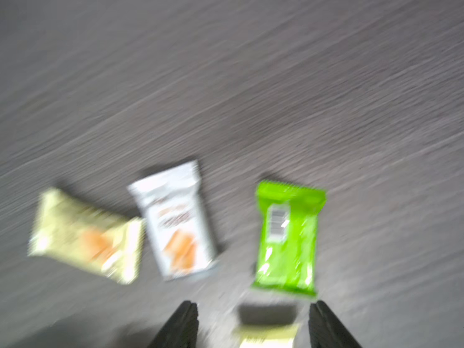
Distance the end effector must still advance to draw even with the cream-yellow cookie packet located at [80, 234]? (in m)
0.083 m from the fingertips.
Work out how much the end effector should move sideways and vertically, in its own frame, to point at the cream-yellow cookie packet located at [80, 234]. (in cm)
You'd move 15.6 cm left and 2.6 cm down.
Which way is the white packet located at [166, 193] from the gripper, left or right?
Left, judging by the image.
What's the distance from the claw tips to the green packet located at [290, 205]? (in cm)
8.4 cm, roughly.
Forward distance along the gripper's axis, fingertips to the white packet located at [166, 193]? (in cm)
Roughly 9.2 cm ahead of the tips.
